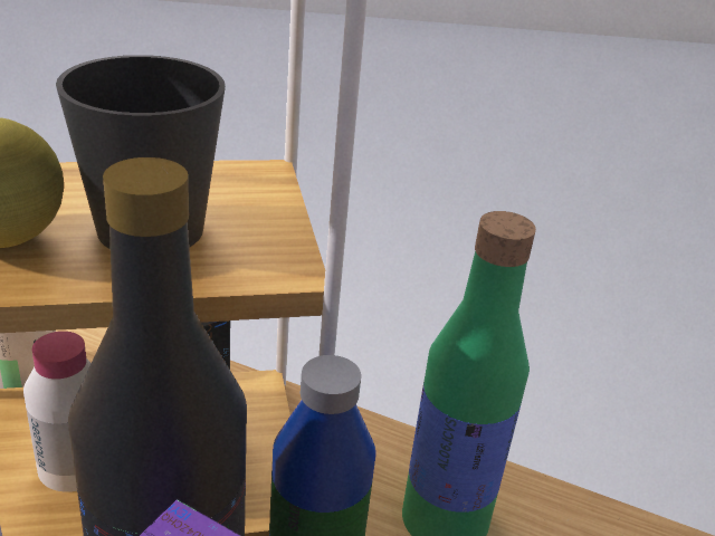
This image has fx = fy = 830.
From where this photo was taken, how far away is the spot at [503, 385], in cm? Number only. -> 46.7
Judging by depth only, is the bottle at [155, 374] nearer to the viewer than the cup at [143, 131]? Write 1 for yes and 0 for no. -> 1
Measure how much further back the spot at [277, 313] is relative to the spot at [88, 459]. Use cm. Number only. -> 9.3
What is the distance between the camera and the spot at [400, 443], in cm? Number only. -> 62.1
